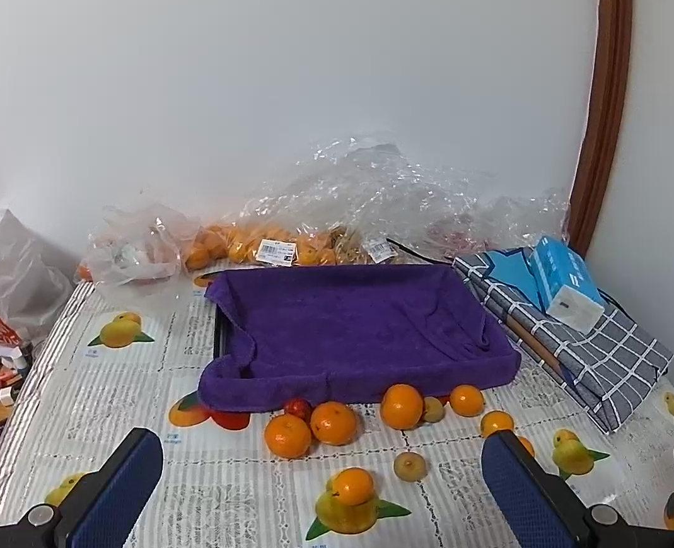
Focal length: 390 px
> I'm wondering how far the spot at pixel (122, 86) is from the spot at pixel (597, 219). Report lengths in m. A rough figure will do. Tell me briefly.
The spot at pixel (597, 219) and the spot at pixel (122, 86) are 0.95m apart.
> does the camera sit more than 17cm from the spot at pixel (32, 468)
Yes
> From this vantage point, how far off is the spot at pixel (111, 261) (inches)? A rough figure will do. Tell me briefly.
The distance from the camera to the spot at pixel (111, 261) is 17in.
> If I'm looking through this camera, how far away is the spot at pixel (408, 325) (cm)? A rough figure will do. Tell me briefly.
The z-distance from the camera to the spot at pixel (408, 325) is 48cm.
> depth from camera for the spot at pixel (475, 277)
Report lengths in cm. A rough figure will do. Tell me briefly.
The distance between the lens and the spot at pixel (475, 277) is 52cm.
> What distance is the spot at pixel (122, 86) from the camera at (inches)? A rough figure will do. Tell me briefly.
The spot at pixel (122, 86) appears at a camera distance of 20in.
